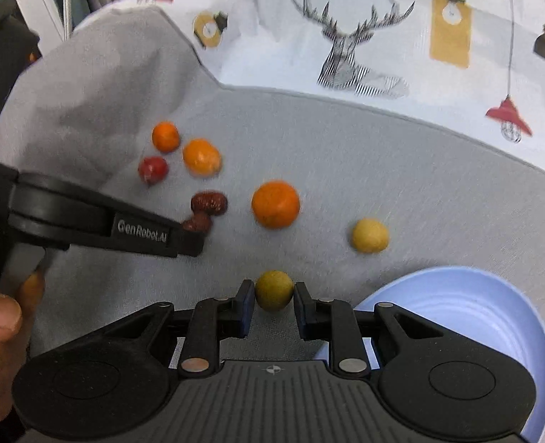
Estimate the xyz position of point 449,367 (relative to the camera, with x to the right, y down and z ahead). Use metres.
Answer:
(0.044, 0.036, 0.048)

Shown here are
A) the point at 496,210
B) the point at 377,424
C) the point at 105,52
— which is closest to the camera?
the point at 377,424

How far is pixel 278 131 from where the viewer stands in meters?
0.285

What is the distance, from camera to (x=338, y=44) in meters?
0.329

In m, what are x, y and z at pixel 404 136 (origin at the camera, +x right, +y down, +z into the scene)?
(0.143, -0.093, 0.257)

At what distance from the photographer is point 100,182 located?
0.268 m

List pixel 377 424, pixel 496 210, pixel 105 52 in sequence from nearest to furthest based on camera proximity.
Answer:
pixel 377 424 → pixel 496 210 → pixel 105 52

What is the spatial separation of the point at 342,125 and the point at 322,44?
17.5 cm

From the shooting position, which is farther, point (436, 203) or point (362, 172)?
point (362, 172)

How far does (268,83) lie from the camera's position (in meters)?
0.343

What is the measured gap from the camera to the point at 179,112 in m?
0.324

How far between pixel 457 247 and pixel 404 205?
0.060 metres

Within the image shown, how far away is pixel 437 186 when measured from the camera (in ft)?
0.711

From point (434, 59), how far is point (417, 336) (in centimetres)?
37.5

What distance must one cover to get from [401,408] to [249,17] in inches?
20.09

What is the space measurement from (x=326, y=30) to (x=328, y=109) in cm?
16.8

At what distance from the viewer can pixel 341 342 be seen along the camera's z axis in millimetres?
68

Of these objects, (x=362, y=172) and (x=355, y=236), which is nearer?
(x=355, y=236)

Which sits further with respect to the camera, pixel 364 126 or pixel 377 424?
pixel 364 126

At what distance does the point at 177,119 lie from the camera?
321 mm

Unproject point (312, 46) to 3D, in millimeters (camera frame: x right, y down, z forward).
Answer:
(62, -269, 346)

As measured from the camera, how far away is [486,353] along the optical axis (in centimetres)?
4.8

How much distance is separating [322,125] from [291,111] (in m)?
0.046
